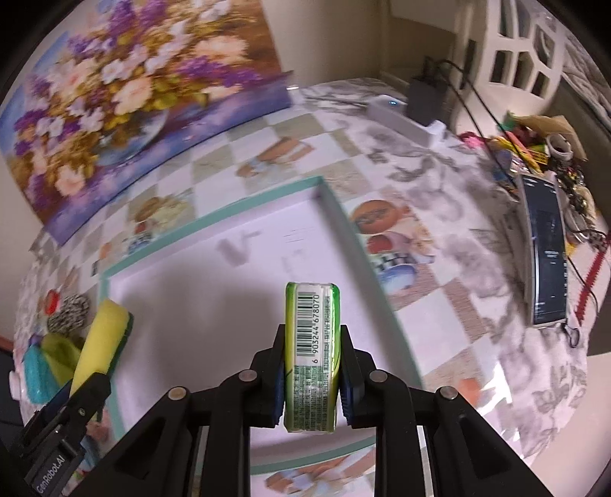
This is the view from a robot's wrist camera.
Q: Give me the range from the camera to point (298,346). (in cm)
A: 8.6 cm
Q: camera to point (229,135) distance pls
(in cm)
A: 31.7 cm
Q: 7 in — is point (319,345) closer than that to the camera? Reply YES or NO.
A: YES
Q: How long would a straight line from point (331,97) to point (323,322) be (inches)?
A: 16.3 in
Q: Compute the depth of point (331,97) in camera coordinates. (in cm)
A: 33.7 cm
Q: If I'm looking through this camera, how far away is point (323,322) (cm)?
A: 8.8 cm
